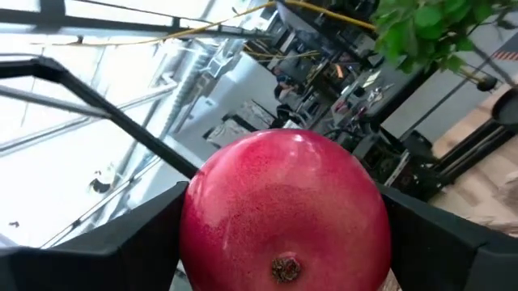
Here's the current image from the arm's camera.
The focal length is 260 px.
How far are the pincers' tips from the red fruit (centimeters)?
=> 3.5 cm
